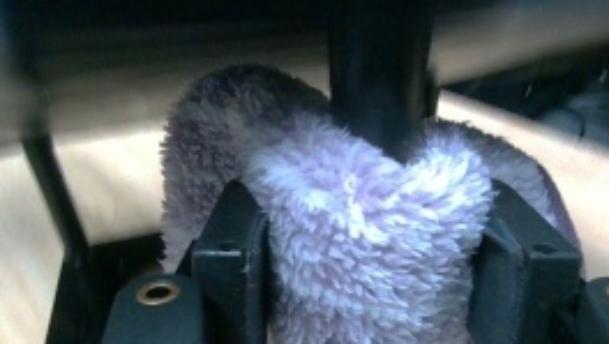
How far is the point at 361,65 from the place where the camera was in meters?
0.08

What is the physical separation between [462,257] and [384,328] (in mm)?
18

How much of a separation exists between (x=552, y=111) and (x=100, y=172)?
1.72 meters

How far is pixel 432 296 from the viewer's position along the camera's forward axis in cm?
8.1

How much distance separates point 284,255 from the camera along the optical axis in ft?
0.27

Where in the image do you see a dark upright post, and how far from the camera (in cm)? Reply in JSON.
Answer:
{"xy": [384, 40], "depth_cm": 8.0}

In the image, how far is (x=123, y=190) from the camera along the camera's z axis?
0.42 m

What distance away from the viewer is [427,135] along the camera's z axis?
9.3cm

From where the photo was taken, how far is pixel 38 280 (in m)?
0.34

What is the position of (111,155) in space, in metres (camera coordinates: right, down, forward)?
(-0.181, -0.015, 0.477)

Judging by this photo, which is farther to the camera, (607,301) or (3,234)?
(3,234)

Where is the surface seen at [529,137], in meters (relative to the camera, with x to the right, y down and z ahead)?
(0.210, -0.032, 0.465)

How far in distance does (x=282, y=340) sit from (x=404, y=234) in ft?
0.09

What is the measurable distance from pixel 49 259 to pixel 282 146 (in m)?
0.32

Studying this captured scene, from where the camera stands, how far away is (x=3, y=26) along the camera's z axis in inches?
3.32

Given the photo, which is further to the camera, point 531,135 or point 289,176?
point 531,135

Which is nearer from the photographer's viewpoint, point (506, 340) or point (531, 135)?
point (506, 340)

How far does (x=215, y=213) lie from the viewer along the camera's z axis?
85 mm

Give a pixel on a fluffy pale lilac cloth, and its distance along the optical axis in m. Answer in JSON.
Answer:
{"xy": [367, 259], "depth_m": 0.079}
